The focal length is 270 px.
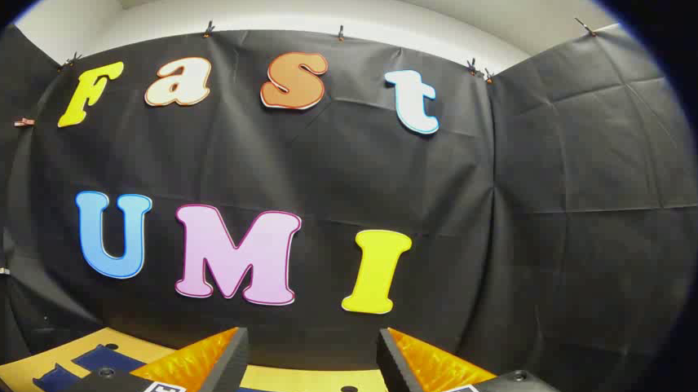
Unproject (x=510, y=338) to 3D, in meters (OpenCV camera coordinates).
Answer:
(0.549, 0.486, 0.603)

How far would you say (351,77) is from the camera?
746 millimetres

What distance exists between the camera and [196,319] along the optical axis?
1.958 ft

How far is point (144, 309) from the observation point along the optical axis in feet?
1.836

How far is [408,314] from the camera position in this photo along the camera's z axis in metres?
0.717

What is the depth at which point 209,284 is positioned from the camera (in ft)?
1.989

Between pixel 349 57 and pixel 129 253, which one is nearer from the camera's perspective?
pixel 129 253

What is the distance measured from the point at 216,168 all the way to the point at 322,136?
1.009 ft

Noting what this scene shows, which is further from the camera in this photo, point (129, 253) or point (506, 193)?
point (506, 193)

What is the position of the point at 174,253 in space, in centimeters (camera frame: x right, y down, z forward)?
(-48.3, 17.5, 59.5)

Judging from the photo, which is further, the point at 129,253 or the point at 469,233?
the point at 469,233

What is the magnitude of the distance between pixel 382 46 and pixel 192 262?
1.021 metres

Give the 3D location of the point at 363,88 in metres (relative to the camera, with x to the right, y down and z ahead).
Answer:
(0.055, -0.377, 0.748)

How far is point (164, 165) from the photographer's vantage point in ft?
1.985

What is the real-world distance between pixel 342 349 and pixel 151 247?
2.236 feet

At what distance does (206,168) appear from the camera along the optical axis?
2.075 feet

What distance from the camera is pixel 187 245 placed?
60.1 centimetres

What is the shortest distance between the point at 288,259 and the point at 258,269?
8.8 cm

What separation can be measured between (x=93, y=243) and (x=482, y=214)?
4.205 feet

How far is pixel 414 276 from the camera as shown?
2.381ft

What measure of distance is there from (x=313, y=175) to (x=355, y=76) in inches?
15.53
